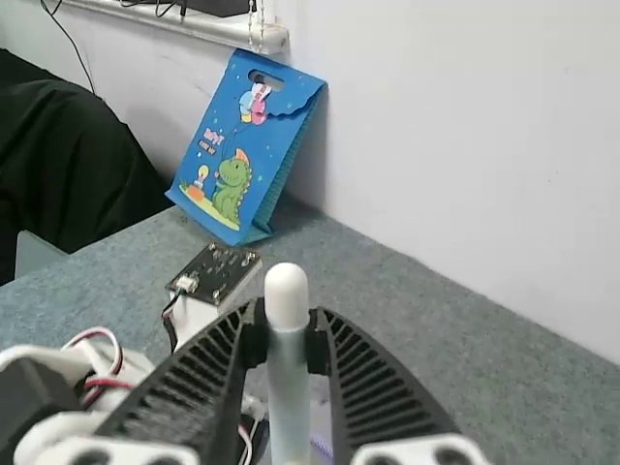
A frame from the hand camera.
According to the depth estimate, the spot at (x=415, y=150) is 0.556 m from the camera.
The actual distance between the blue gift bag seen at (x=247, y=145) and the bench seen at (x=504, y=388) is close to 0.479 m.
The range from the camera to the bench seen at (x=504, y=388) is 0.457 m.
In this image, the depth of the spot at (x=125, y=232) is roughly 0.683 m.
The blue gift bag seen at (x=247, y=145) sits 0.677 m from the camera.
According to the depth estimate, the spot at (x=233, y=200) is 0.676 m from the camera.
